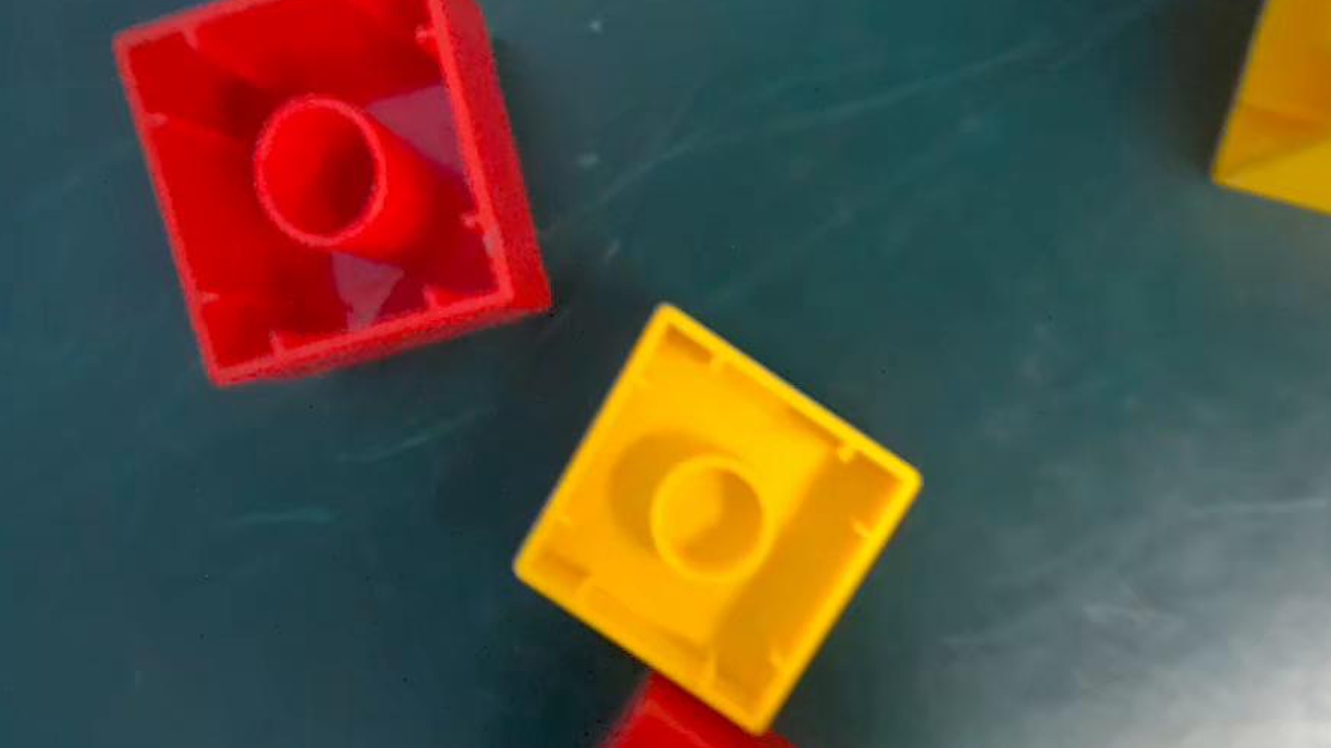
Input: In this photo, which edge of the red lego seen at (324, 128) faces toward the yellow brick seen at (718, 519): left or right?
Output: right
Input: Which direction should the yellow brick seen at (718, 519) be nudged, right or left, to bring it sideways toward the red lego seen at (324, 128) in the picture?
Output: left
